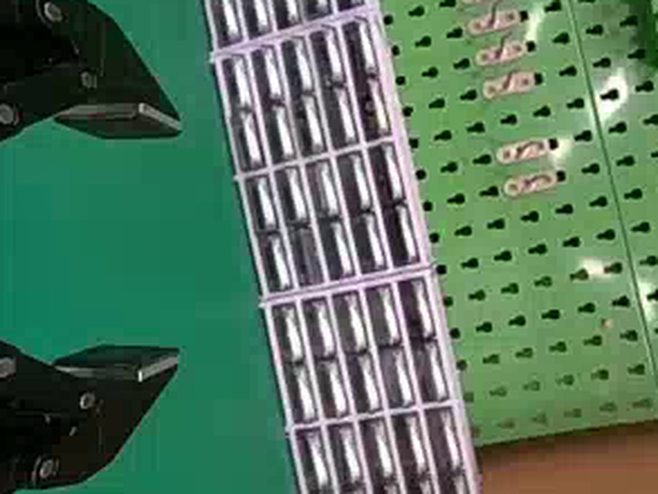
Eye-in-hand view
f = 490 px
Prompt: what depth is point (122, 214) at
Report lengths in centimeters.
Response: Its depth is about 46.8 centimeters.

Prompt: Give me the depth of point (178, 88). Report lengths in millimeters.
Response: Close to 583 millimeters.

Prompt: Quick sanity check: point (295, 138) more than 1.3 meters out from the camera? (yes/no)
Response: No

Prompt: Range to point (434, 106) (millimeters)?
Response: Maybe 737 millimeters.

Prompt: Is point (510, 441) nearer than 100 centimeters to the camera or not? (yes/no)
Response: Yes

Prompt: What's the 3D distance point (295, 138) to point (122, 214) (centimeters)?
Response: The distance is about 24.1 centimeters.

